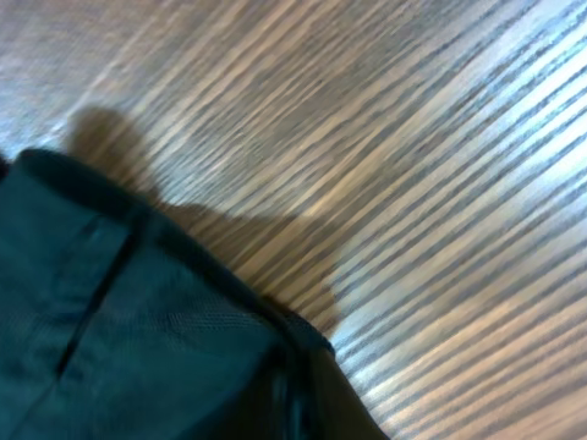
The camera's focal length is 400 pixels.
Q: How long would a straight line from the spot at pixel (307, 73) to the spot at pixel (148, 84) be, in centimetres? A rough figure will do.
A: About 4 cm.
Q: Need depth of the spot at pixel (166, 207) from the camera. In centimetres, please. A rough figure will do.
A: About 10 cm.
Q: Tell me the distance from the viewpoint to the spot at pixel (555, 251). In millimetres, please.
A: About 105 mm.
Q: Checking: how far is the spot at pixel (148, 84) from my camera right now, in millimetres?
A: About 88 mm.
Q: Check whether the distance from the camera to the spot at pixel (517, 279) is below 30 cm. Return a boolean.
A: True
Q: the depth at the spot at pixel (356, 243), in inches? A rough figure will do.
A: About 4 in.
